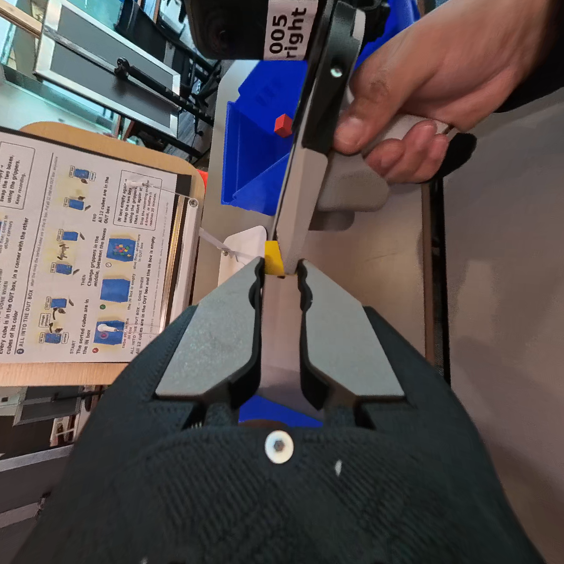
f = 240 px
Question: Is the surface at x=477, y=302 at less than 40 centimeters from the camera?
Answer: yes

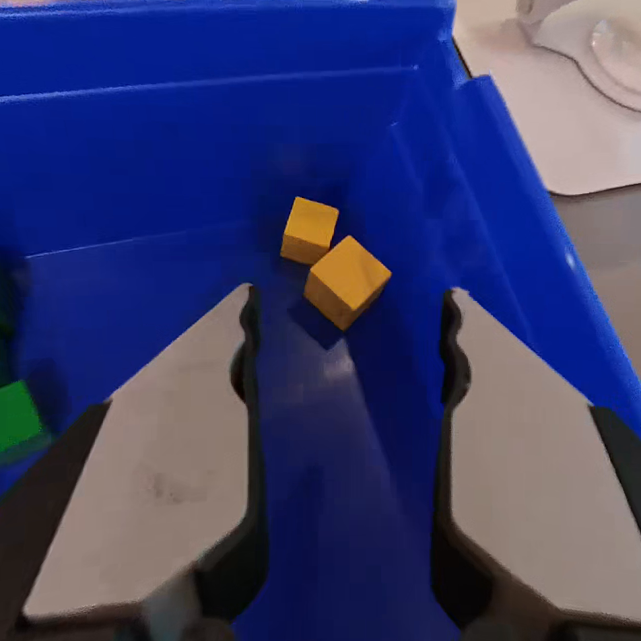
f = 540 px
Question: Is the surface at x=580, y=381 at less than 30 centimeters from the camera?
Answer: yes

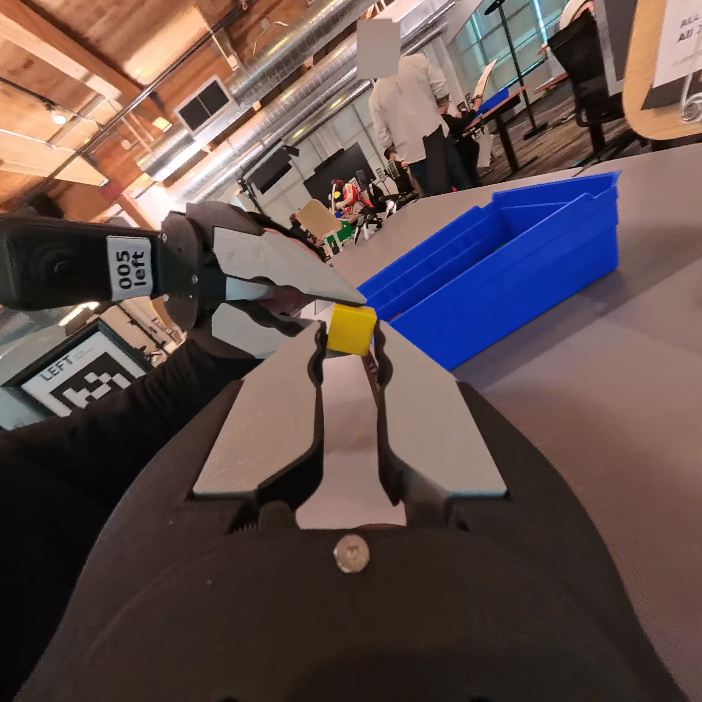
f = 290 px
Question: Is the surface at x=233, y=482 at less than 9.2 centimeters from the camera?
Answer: yes

